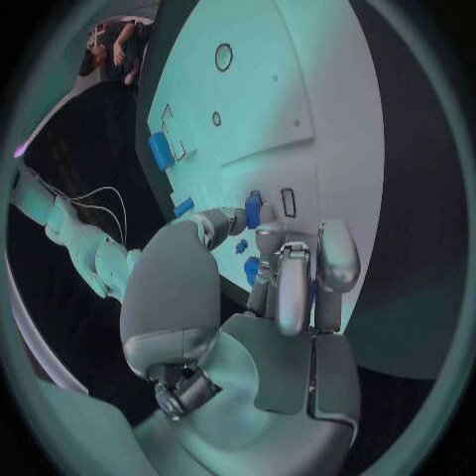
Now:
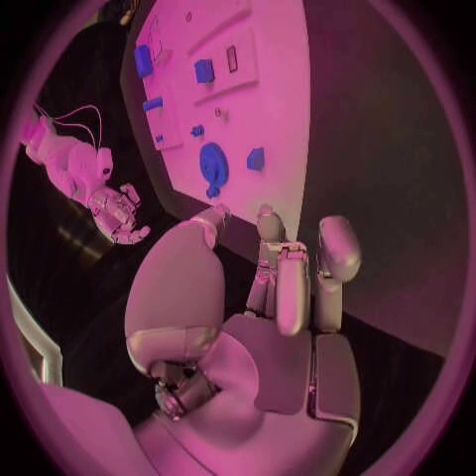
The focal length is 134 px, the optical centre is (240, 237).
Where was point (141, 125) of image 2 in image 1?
[165, 201]
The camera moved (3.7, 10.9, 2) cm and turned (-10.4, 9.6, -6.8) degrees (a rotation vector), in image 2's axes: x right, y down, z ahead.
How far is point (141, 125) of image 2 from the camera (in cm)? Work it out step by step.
Match in image 1: (165, 201)
Lens distortion: too large to triangulate
Estimated depth ≈ 33.0 cm
